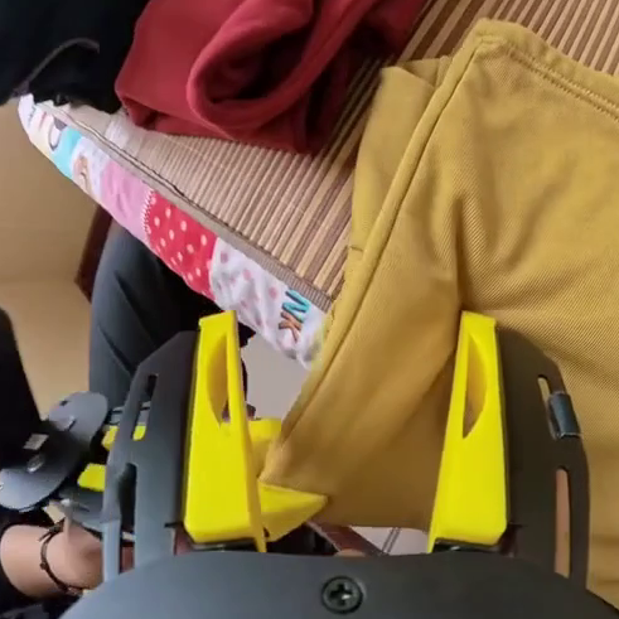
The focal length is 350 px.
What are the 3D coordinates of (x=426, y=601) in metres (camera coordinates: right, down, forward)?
(0.016, 0.044, 0.040)

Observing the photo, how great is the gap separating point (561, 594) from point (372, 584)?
32 millimetres

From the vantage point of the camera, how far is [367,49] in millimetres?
144

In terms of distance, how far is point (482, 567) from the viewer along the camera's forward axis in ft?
0.14

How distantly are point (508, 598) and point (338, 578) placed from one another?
27mm

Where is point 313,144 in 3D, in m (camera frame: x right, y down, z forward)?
(0.001, -0.078, 0.158)

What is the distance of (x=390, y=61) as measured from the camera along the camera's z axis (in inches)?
5.58

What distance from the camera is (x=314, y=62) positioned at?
131mm

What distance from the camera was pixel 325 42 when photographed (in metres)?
0.13

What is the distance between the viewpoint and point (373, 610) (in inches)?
1.57

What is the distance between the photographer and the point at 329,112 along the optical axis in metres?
0.15

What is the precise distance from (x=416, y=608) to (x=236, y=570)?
0.03 metres

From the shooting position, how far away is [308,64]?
0.430 ft

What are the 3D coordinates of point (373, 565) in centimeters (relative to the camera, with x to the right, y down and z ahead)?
(0.9, 4.0, 4.6)

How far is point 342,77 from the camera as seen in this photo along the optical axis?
143 millimetres
